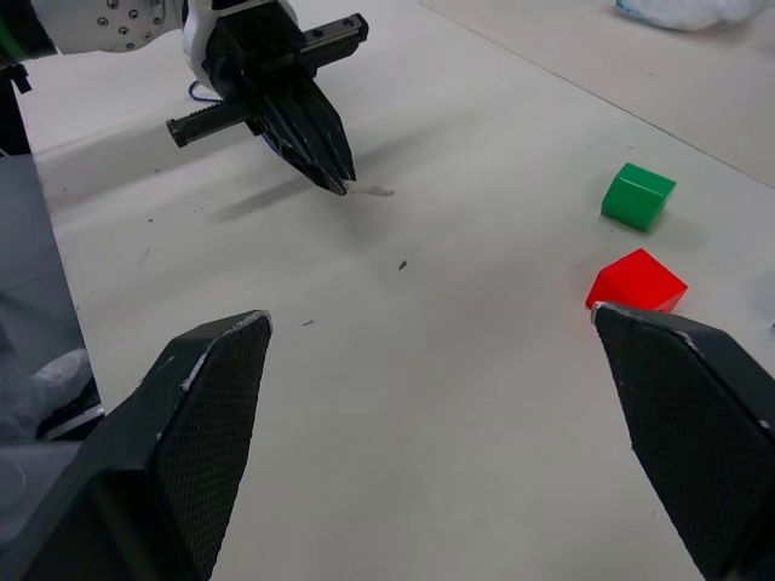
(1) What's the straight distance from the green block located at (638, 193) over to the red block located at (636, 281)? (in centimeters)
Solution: roughly 7.0 cm
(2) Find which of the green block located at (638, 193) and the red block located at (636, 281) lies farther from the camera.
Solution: The green block is further away.
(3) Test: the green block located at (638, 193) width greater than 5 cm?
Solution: No.
